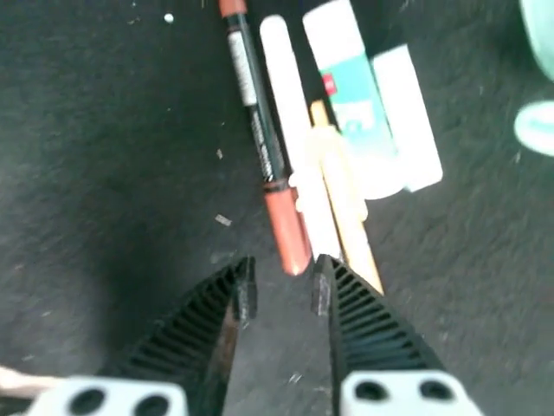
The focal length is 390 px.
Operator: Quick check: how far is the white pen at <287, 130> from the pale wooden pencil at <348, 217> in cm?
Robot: 4.9
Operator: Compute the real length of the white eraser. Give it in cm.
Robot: 6.4
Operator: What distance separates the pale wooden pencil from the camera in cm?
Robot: 18.3
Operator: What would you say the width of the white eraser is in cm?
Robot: 1.8
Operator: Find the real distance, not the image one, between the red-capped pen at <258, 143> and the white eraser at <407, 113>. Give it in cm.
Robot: 6.9
